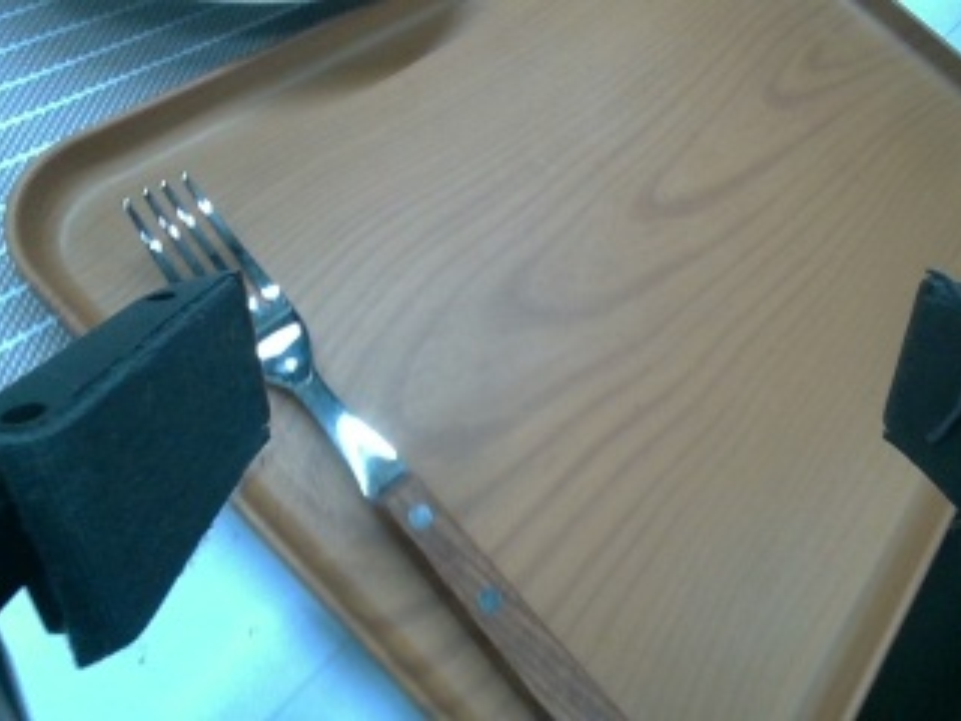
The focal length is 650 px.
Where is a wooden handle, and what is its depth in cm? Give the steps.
Position in the image: (551, 677)
Opposite edges: (477, 626), (516, 593)
Size in pixels = sqrt((516 - 477)^2 + (626 - 593)^2) = 51 px
Actual size ≈ 1.3 cm
Distance = focal length * actual size / size in pixels = 650 * 1.3 / 51 = 16.6 cm
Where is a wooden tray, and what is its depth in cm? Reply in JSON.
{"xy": [599, 211], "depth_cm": 23.5}
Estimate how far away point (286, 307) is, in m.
0.185
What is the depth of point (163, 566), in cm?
7.1
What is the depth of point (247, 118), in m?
0.212
